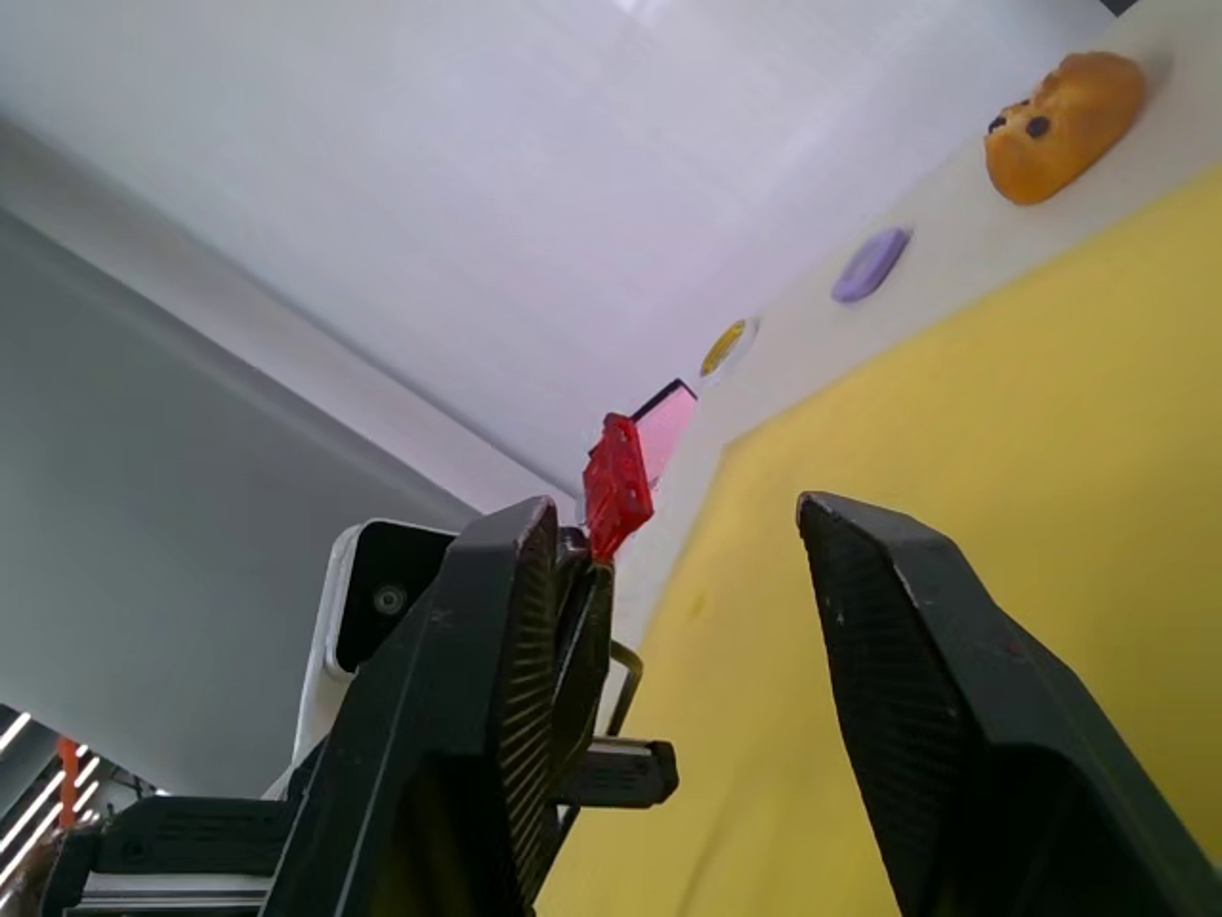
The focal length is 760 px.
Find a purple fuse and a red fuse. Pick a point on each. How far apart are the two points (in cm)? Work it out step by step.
Purple fuse: at (867, 268), depth: about 63.4 cm
Red fuse: at (631, 482), depth: about 11.6 cm
Gap across the image: about 26.4 cm
Depth gap = 63.4 - 11.6 = 51.8 cm
Total distance = sqrt(gap across the image^2 + depth gap^2) = sqrt(26.4^2 + 51.8^2) = 58.1 cm
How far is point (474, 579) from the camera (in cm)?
7.2
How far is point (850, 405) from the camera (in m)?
0.498
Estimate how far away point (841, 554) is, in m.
0.086
